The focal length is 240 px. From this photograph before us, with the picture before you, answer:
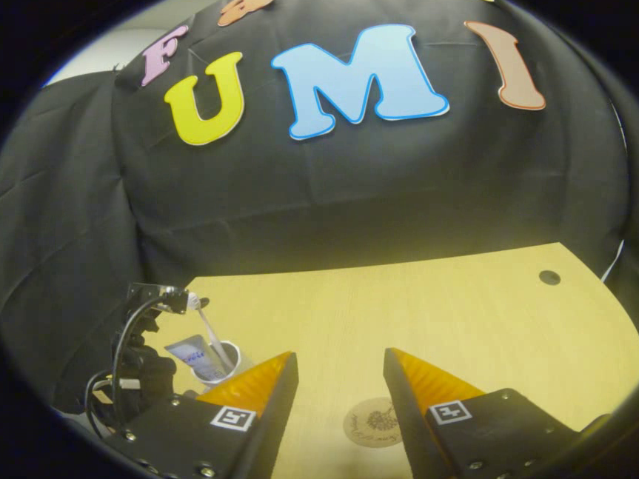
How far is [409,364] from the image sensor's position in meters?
0.110

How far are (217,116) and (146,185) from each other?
0.494m

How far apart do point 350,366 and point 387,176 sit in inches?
18.25

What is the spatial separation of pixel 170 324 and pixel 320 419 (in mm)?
496

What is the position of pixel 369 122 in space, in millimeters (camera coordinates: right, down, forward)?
(112, -311, 487)

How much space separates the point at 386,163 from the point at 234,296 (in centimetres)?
56.1

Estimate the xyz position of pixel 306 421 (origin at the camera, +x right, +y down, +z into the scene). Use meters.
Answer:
(-0.025, 0.294, 0.247)

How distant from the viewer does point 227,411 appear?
2.52 inches

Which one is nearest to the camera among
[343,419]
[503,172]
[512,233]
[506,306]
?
[343,419]

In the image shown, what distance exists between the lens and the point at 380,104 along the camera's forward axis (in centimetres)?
45.2

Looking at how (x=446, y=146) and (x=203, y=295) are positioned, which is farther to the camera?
(x=203, y=295)

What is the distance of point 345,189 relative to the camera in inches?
22.92

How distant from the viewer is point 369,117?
0.481 meters

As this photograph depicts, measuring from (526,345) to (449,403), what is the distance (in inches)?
13.95

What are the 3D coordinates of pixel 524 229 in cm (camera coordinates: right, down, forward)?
(53.7, -4.1, 45.8)

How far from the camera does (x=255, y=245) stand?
2.484 feet

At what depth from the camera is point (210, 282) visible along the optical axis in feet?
2.476

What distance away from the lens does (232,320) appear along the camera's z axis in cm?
52.5

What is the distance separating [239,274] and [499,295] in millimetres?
810

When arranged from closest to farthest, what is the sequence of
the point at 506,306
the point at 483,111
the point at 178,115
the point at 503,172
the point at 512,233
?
1. the point at 506,306
2. the point at 483,111
3. the point at 503,172
4. the point at 512,233
5. the point at 178,115

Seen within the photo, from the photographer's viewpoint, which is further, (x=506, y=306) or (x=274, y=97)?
(x=274, y=97)

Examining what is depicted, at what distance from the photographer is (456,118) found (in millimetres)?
407

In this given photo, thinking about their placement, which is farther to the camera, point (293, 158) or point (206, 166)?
point (206, 166)
